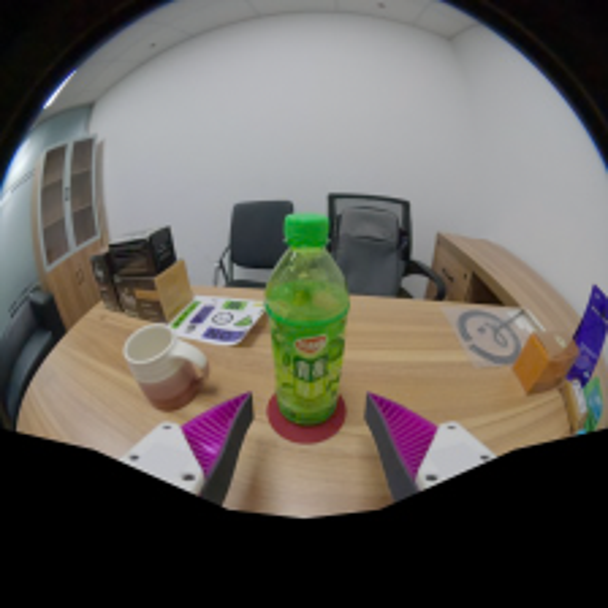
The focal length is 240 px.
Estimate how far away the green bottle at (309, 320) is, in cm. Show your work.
Physical span ≈ 5.1 cm
Endpoints: (272, 320), (346, 320)
Span in the image = 346 − 272 = 74 px
Distance = focal length × physical span / span in the image = 240 × 5.1 / 74 = 16.5 cm
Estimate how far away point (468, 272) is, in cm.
75.7
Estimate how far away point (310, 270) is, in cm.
15.2
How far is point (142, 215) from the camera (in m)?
1.499
